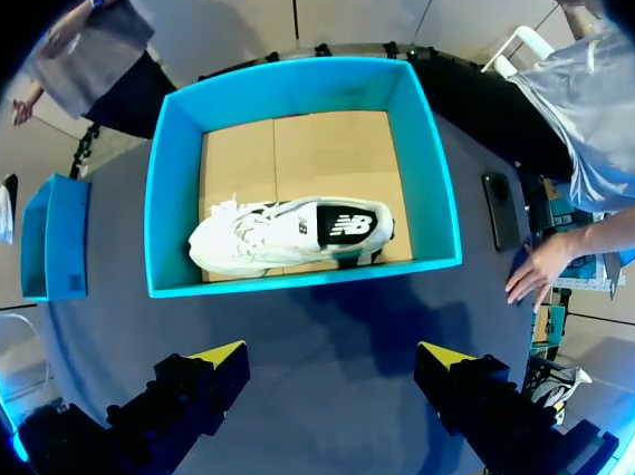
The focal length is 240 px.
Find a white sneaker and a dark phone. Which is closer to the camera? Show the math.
White sneaker: pixel (246, 240), depth ≈ 27.4 cm
Dark phone: pixel (501, 206), depth ≈ 38.0 cm
Compare the depths: 27.4 < 38.0
Closer: white sneaker
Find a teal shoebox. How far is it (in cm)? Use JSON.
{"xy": [320, 84], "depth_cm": 28.7}
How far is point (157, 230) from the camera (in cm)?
23.9
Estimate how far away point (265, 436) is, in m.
0.358
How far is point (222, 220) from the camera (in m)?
0.274
